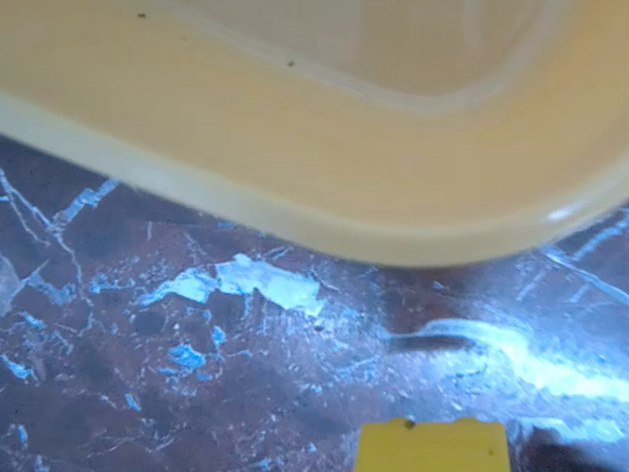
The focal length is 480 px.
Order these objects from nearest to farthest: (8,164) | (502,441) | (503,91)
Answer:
(502,441), (503,91), (8,164)

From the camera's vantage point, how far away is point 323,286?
0.484 feet

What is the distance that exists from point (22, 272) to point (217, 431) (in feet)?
0.243

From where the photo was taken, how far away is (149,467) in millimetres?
183

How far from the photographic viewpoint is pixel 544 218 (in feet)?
0.203

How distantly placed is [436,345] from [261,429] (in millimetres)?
65

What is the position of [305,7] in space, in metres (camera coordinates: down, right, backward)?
(-0.052, -0.001, -0.123)

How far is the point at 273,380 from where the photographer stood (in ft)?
0.530

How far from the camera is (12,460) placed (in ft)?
0.641

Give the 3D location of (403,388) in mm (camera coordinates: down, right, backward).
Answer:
(45, 29, -151)

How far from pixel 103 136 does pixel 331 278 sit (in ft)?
0.270

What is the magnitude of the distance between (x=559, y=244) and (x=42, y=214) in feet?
0.491

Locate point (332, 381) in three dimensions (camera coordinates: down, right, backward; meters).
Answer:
(0.043, 0.007, -0.156)

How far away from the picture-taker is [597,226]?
12.2 centimetres

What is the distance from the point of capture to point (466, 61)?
0.116m

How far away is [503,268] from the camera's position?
0.132 metres

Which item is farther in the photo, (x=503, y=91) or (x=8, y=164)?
(x=8, y=164)

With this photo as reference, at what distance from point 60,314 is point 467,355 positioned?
127 millimetres

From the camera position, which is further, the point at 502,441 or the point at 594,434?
the point at 594,434

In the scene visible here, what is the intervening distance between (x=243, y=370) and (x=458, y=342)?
0.069 metres

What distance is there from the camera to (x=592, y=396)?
5.35 inches

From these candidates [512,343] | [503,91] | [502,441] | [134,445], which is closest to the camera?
[502,441]
